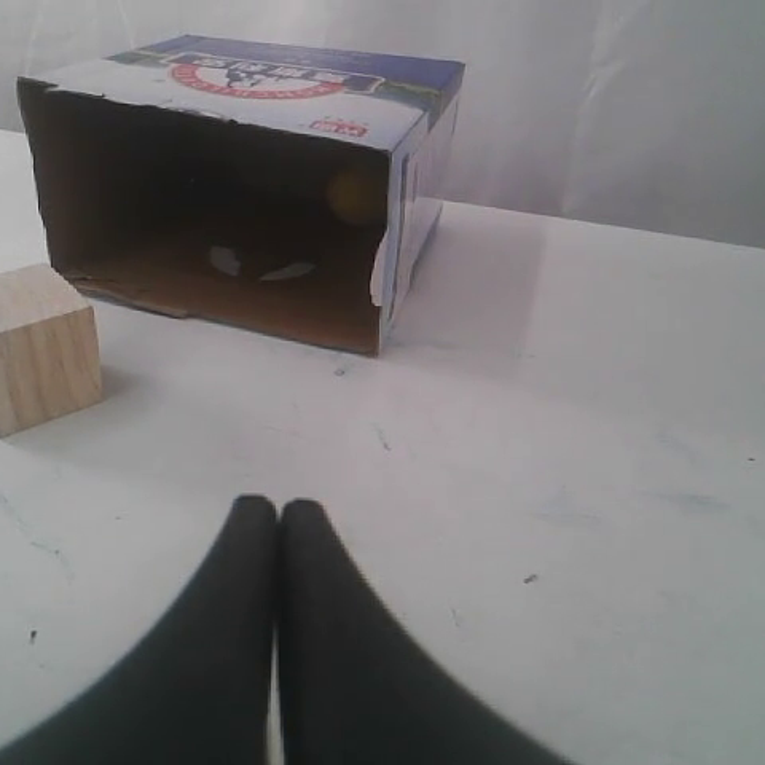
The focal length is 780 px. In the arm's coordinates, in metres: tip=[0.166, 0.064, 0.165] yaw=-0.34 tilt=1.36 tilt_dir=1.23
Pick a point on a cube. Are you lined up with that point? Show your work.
Cube: pixel (19, 327)
Where the gripper would land if it went straight down: below the image
Error right in the image ≈ -0.122 m
Error up in the image ≈ 0.243 m
Image right, in the arm's axes = (cos(yaw), sin(yaw)) = (cos(-0.34), sin(-0.34)) = (0.943, -0.333)
Image up, in the arm's axes = (-sin(yaw), cos(yaw)) = (0.333, 0.943)
Move = error right × image right + error up × image up = -0.122 × (0.943, -0.333) + 0.243 × (0.333, 0.943) = (-0.034, 0.270) m
Target = tip + move = (0.166, 0.064) + (-0.034, 0.270) = (0.132, 0.334) m
Distance to move = √((-0.034)² + 0.270²) = 0.272 m
Lined up (within 0.02 m)? 0.272 ≥ 0.02, so no
